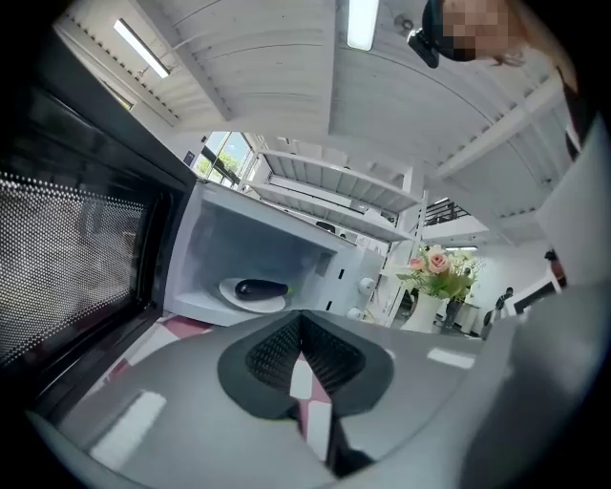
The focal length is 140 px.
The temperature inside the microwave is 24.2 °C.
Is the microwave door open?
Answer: Yes, it's open.
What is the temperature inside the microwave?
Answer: 24.2 °C
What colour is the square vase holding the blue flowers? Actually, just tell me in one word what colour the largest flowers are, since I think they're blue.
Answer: Pink
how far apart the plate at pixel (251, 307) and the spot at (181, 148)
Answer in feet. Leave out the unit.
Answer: 15.2
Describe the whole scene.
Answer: A gripper with dark, textured fingers points toward an open white microwave with a dark vegetable on a plate inside. To the right is a light-coloured vase of flowers, with white shelving behind. The room has a white ceiling with beams and bright lights, and people are partly visible at the right side.
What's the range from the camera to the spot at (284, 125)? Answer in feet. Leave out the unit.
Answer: 6.7
